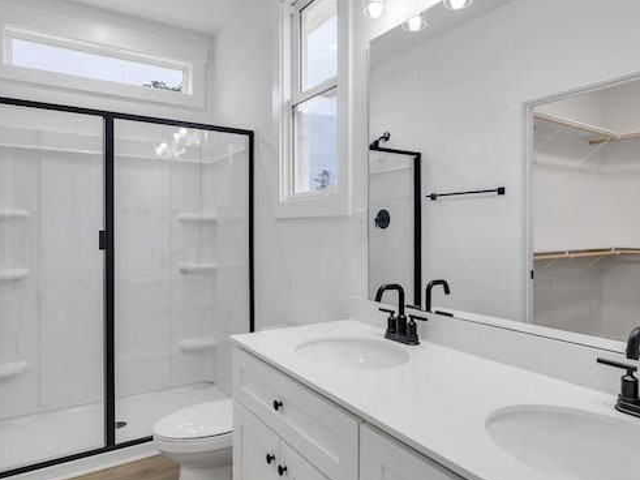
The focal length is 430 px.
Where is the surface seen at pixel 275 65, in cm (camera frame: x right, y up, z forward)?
(-25, 99, 244)

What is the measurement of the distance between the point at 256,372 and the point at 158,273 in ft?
5.23

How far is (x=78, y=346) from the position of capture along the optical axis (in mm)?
2599

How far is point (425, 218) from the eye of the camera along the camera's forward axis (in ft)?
5.13

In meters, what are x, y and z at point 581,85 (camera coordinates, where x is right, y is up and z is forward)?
(0.67, 0.39, 1.08)

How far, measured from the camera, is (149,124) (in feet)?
8.63

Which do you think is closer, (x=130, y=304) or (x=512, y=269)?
(x=512, y=269)

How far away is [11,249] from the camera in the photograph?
244 cm

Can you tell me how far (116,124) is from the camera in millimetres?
2517

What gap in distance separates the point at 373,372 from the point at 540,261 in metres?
0.58

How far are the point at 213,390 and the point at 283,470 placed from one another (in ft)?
6.18

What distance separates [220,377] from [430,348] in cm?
194

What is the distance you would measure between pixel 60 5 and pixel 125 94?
67 centimetres

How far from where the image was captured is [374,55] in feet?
5.81

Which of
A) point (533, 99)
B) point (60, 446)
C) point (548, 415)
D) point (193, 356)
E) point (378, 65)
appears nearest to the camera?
point (548, 415)

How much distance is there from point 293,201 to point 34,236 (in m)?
1.52

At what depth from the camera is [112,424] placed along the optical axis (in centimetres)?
251

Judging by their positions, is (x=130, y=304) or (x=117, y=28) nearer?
(x=130, y=304)

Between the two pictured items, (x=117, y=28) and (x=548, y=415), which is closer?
(x=548, y=415)

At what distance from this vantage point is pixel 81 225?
2.56 m

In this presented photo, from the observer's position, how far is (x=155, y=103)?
11.2 feet

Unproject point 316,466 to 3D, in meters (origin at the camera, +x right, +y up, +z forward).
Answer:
(-0.01, -0.59, 1.13)

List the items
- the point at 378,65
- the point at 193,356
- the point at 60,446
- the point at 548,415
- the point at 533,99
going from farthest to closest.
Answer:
the point at 193,356, the point at 60,446, the point at 378,65, the point at 533,99, the point at 548,415
